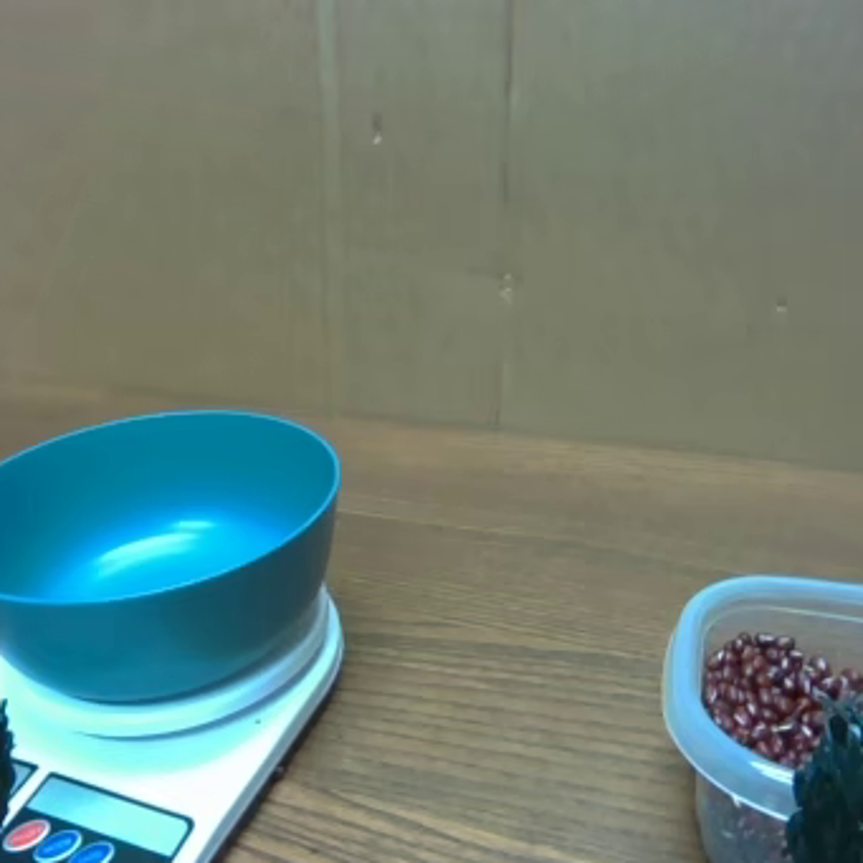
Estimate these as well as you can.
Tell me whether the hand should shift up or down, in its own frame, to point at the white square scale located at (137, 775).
You'd move down.
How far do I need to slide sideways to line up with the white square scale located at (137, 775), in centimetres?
About 10.7 centimetres left.
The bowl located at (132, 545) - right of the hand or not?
No.
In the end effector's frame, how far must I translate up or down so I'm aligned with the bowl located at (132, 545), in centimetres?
The gripper should go 14.7 centimetres down.
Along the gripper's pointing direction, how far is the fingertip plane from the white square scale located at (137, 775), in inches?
6.3 inches more.
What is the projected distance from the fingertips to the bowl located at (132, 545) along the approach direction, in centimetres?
The bowl located at (132, 545): 29.0 centimetres.
